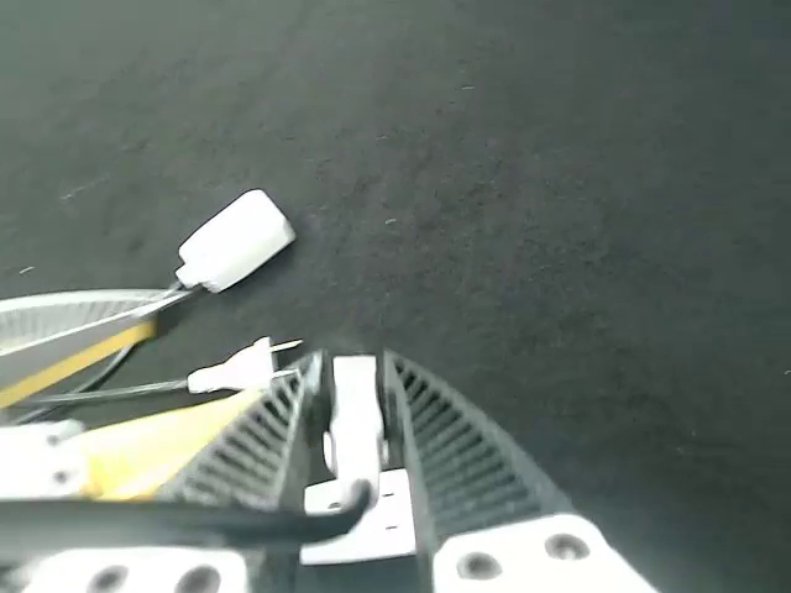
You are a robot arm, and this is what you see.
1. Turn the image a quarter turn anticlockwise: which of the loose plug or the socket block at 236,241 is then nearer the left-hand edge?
the socket block
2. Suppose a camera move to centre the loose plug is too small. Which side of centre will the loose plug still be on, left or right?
left
